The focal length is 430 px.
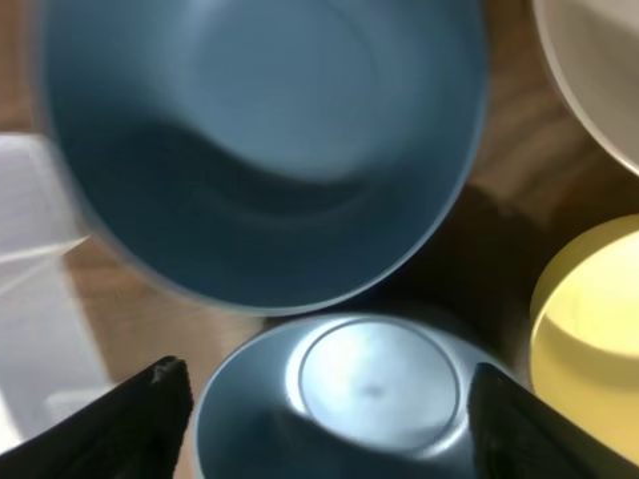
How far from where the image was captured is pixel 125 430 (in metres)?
0.07

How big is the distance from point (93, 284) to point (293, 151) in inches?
6.18

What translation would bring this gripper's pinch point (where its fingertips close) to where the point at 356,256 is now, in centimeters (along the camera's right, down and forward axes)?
(1.6, -2.7, 9.8)

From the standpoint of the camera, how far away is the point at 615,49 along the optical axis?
0.587ft

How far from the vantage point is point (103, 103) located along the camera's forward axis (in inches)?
7.57

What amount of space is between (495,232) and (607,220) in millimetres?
50

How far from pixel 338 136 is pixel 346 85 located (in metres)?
0.02

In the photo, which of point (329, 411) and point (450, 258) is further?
point (329, 411)

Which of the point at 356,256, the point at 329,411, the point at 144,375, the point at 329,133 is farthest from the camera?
the point at 329,411

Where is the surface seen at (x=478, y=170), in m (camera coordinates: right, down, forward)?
(0.076, -0.033, 0.205)

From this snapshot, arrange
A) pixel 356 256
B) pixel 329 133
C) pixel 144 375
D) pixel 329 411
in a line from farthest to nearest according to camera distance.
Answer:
pixel 329 411 → pixel 329 133 → pixel 356 256 → pixel 144 375

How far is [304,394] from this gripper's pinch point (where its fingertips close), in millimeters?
182

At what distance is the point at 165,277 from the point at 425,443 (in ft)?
0.60

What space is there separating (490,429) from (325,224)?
15.0 cm

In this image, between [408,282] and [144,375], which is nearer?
[144,375]

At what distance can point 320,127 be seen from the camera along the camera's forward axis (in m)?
0.21

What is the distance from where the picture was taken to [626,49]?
0.584 ft

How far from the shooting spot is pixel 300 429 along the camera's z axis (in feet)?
0.88

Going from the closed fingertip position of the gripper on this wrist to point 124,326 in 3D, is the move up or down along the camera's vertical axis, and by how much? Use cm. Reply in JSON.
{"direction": "down", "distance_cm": 2.2}

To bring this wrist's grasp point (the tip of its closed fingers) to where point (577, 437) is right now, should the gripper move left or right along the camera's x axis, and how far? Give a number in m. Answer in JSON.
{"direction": "right", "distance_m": 0.037}

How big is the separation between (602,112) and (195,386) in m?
0.27

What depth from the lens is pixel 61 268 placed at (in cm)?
27.1

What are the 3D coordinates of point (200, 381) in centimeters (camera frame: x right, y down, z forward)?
(-7.7, 9.2, 28.0)

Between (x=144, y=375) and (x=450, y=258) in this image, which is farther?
(x=450, y=258)

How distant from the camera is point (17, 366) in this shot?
305mm

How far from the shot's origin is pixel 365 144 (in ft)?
0.69

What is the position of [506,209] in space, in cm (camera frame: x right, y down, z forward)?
(9.1, -1.5, 20.8)
